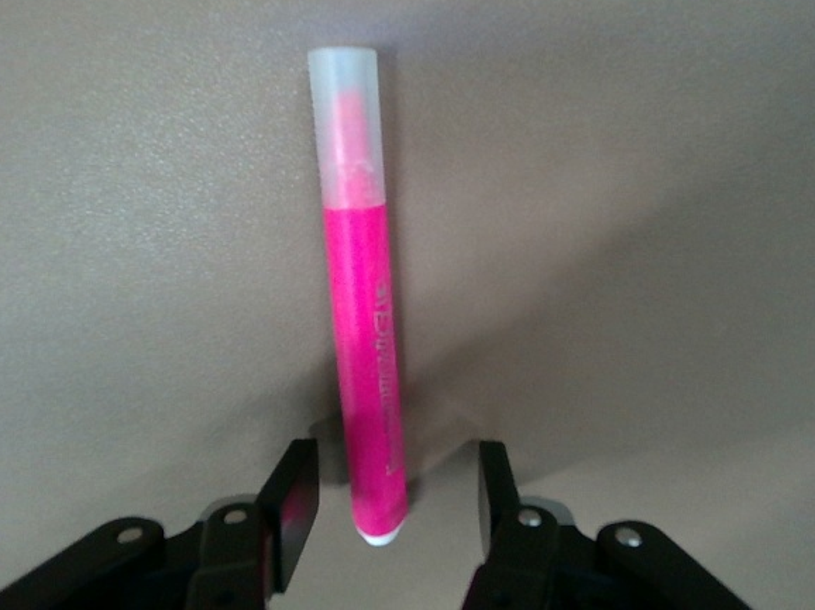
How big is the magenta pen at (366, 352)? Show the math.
Physical size ~ 13.1 cm
Edges: (341, 48), (382, 544)
Size in the image = sqrt((382 - 341)**2 + (544 - 48)**2) = 498 px
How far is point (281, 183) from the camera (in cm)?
13.7
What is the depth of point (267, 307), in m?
0.146
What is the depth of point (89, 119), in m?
0.133
